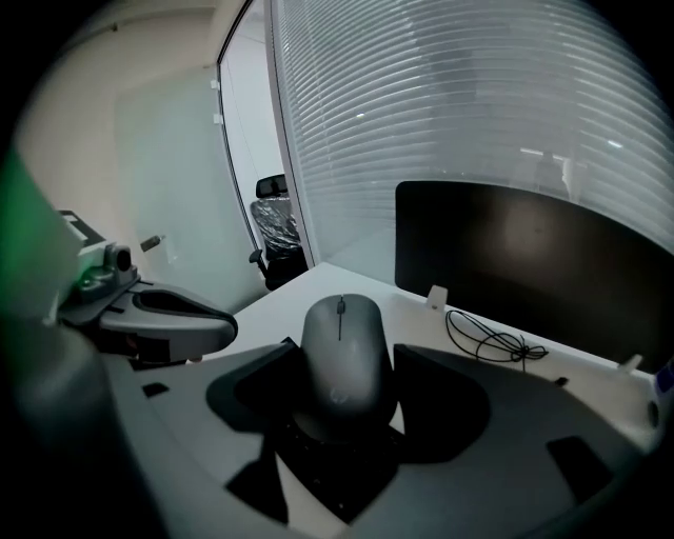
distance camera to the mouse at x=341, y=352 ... 9 centimeters
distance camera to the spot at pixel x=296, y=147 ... 45 centimeters
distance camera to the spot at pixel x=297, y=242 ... 143 centimeters
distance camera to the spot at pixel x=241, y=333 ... 34 centimeters
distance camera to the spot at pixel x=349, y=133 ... 31 centimeters
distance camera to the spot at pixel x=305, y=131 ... 39 centimeters
